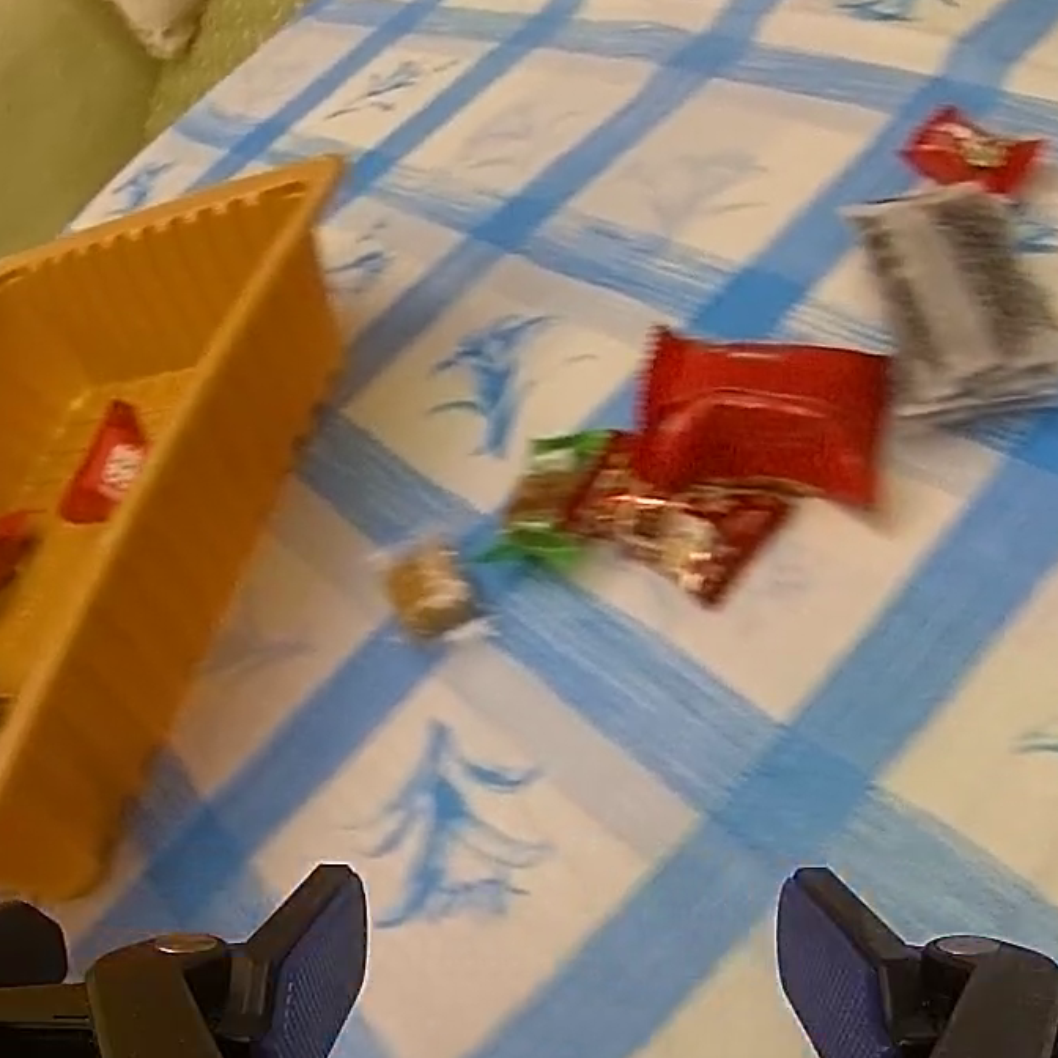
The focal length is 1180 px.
**Question:** Can you tell me if the red sweet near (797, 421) is too wide for a gripper that opens to 0.8 inches? (Y/N)
**Answer:** Y.

**Question:** left or right: which way must the red sweet shift to be centred horizontally in the frame?
**Answer:** Left.

